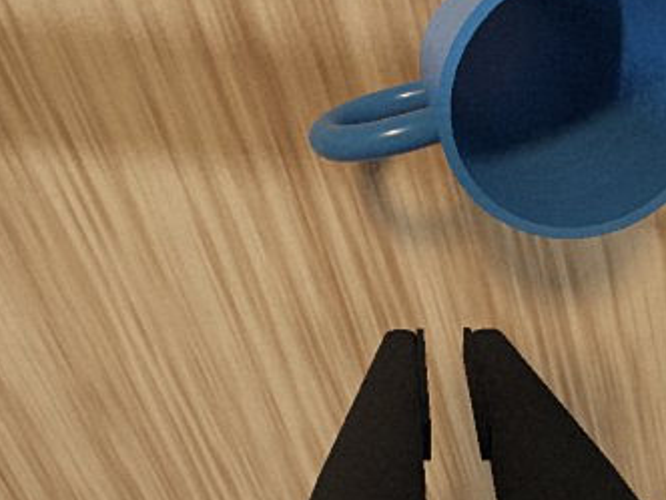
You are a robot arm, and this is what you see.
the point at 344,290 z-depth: 24.6 cm.
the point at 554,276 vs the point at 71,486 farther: The point at 71,486.
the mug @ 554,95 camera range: 20.0 cm.
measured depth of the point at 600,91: 18.4 cm.
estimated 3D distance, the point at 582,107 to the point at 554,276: 7.4 cm.
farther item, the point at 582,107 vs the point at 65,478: The point at 65,478.
